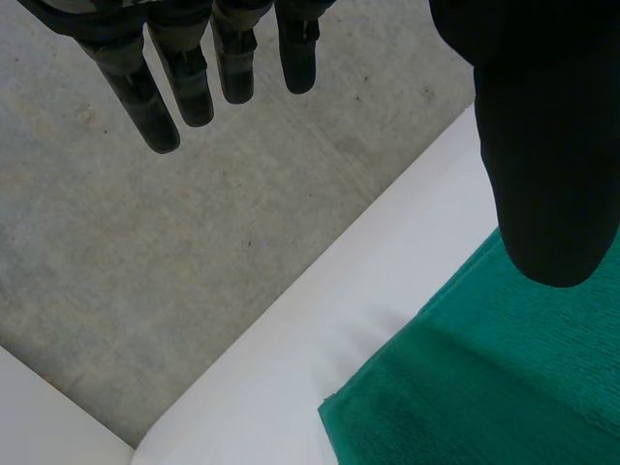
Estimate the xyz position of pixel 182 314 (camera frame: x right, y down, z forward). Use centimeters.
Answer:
(-20.7, 12.7, 61.3)

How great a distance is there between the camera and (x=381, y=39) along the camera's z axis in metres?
0.67

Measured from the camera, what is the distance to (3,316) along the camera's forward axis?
0.55 meters

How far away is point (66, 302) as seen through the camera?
0.57m

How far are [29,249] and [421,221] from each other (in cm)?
56.2

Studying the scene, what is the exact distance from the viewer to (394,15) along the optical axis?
66.8 cm

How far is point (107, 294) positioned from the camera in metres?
0.58

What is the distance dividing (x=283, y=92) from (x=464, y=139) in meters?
0.30

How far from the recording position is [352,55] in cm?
65.4

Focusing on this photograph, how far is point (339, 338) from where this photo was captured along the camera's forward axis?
418 mm

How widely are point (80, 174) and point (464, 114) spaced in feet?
2.15

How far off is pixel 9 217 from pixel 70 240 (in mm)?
85

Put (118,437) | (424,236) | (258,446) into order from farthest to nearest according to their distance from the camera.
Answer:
(118,437), (424,236), (258,446)

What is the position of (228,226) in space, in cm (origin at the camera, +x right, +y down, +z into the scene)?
(-13.5, -1.6, 62.1)

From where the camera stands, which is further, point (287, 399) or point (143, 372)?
point (143, 372)

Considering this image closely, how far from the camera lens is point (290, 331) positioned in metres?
0.51

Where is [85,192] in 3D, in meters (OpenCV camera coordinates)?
(-0.338, -0.065, 0.567)

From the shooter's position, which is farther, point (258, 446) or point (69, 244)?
point (69, 244)

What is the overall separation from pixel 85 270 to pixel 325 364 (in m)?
0.41

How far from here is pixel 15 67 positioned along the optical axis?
53.5cm

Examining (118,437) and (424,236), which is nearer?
(424,236)

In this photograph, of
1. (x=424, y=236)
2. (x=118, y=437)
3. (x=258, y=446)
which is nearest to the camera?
(x=258, y=446)

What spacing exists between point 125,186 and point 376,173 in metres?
0.41
